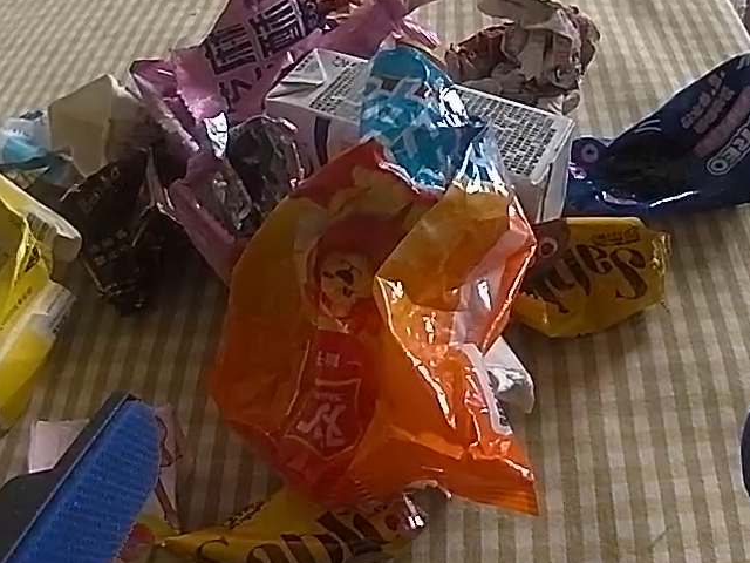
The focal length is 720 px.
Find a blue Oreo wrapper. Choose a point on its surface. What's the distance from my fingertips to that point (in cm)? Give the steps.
Where the fingertips would meet: at (456, 402), depth ≈ 12.9 cm
Blue Oreo wrapper: at (695, 141), depth ≈ 29.6 cm
Forward = object depth - fingertip depth = 29.6 - 12.9 = 16.7 cm
Right of the fingertips ≈ 10.4 cm
Down from the fingertips ≈ -6.3 cm
Distance = √(forward² + right² + down²) = √(16.7² + 10.4² + (-6.3)²) = 20.7 cm
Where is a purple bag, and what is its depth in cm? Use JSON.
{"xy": [261, 47], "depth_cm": 28.4}
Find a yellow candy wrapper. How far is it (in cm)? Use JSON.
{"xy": [286, 551], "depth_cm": 15.9}
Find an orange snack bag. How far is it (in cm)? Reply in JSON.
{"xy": [366, 352], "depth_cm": 17.2}
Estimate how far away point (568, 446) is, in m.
0.22
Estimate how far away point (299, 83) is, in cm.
26.6
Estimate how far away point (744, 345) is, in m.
0.24
